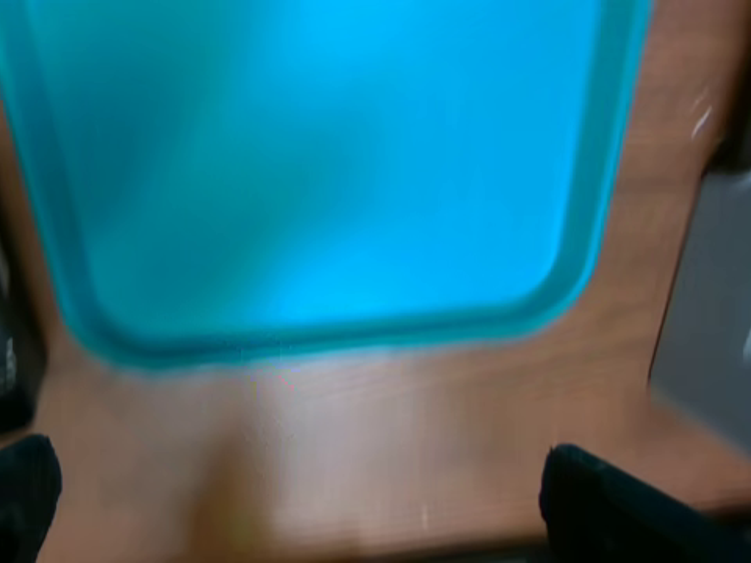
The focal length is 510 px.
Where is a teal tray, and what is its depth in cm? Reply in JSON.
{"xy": [319, 166], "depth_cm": 26.7}
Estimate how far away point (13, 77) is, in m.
0.224
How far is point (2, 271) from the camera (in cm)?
26.7
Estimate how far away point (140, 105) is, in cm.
24.4
